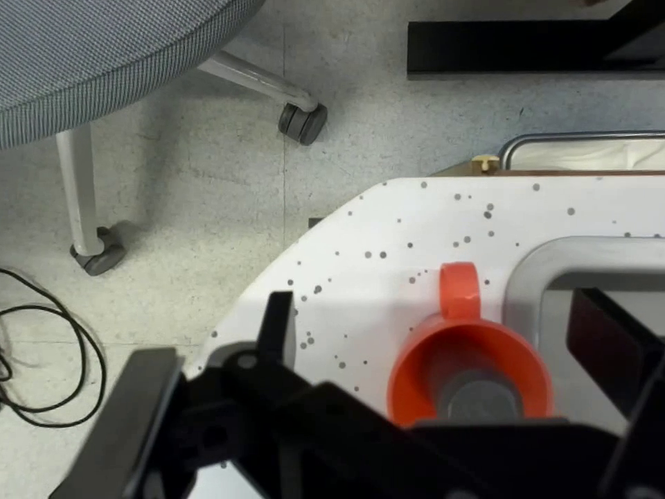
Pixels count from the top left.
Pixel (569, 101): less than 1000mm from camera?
Yes.
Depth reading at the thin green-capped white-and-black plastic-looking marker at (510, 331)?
This photo doesn't show any thin green-capped white-and-black plastic-looking marker.
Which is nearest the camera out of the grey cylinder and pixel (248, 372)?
That would be pixel (248, 372).
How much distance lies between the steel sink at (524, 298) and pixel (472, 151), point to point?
The distance is about 575mm.
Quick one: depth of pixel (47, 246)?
Close to 814mm.
